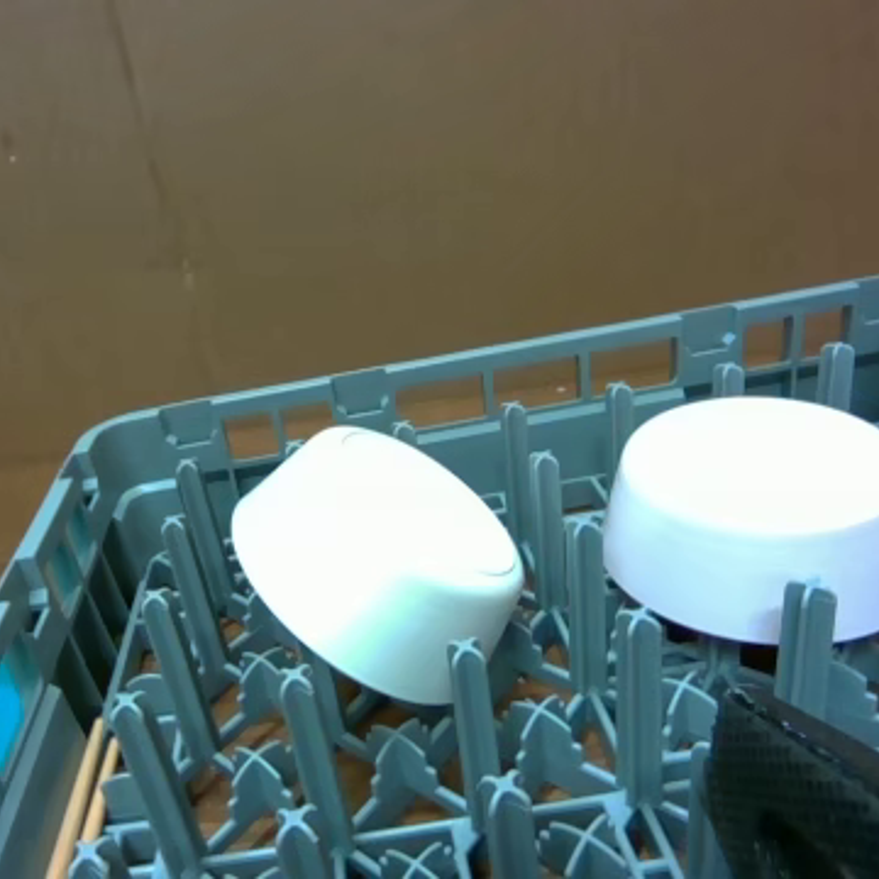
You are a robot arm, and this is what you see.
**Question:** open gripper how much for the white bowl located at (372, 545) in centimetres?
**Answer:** About 10.5 centimeters across.

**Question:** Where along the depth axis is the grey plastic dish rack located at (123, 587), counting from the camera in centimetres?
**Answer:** Close to 42.1 centimeters.

